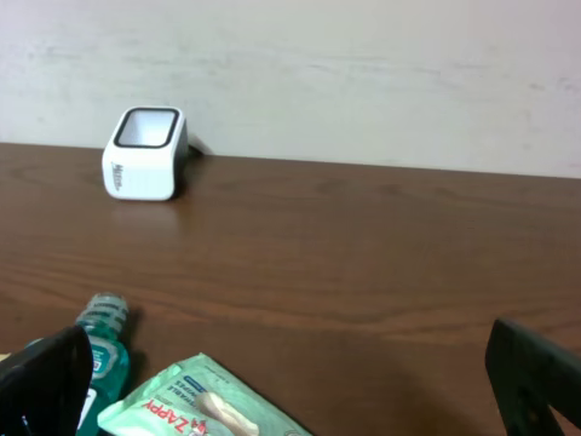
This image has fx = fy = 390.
what depth is the spot at pixel (384,236) at

43.9 cm.

How far from the camera would you say the spot at pixel (177,84) is?

55.5 cm.

What's the distance from my viewpoint to the spot at pixel (544,136)?

54.3 cm.

Tell me how far into the scene the spot at pixel (19,308) sits, measured from the camera.

32.5 cm.

Does the spot at pixel (166,322) fall at a range of less than 60 cm from the camera? Answer yes or no.

Yes.

